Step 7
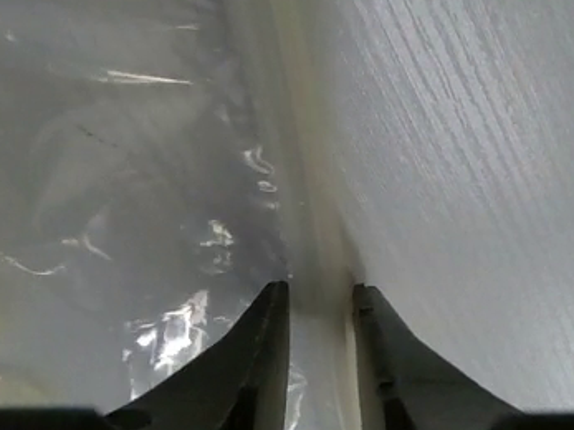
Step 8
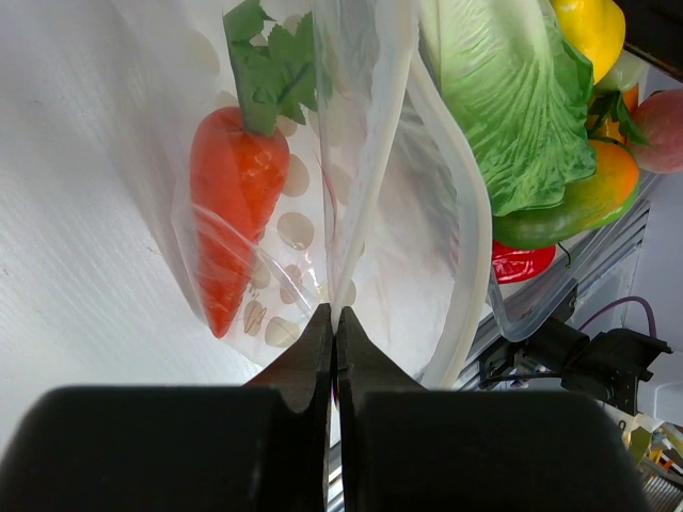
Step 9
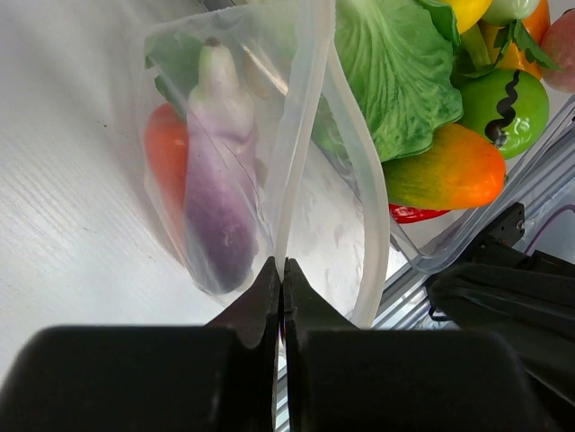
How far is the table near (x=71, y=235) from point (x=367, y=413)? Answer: 10.7 inches
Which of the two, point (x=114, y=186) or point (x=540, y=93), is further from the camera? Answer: point (x=540, y=93)
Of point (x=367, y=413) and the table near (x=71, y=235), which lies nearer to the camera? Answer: point (x=367, y=413)
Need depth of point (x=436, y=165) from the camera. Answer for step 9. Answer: 9.6 inches
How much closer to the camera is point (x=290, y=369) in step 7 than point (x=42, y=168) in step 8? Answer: 1.3 inches
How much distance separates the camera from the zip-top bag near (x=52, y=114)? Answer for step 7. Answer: 5.2 inches
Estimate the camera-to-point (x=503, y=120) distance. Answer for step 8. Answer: 8.6 inches
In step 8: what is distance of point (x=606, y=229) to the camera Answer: 23.3 inches
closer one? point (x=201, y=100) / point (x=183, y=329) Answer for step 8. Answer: point (x=201, y=100)
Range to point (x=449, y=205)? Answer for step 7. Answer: 5.6 inches
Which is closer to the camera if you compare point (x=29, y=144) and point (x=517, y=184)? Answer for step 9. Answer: point (x=29, y=144)
